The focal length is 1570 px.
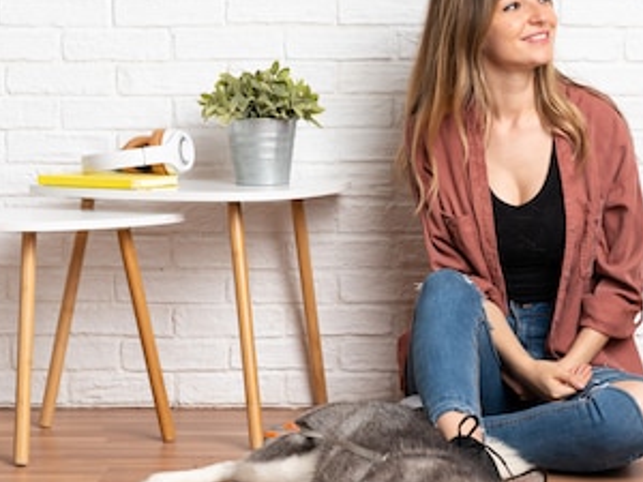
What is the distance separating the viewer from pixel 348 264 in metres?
3.71

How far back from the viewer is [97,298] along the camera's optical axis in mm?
3722

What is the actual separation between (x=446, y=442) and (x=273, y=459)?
0.34 meters

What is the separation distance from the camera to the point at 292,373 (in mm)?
3716

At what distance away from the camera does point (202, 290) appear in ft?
12.2

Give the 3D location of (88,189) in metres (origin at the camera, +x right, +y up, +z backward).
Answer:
(-0.49, 0.11, -3.32)

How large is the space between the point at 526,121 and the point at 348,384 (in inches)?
31.4

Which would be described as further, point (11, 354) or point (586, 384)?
point (11, 354)

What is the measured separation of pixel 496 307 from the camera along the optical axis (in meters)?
3.19

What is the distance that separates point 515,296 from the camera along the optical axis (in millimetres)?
3279

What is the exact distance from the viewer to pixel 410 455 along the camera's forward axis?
2.36 metres

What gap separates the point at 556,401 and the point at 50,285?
1.33 meters

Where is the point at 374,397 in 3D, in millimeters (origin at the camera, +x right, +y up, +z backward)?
(124, -370, -3706)

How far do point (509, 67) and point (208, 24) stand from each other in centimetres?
76

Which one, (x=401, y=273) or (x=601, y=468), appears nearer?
(x=601, y=468)

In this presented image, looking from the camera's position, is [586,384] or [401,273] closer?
[586,384]

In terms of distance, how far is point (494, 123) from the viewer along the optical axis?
334 centimetres

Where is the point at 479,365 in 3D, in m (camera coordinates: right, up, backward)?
(0.31, -0.24, -3.08)

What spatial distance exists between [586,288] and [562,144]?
1.00ft

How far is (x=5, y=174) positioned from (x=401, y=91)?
95cm

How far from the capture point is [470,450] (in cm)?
259
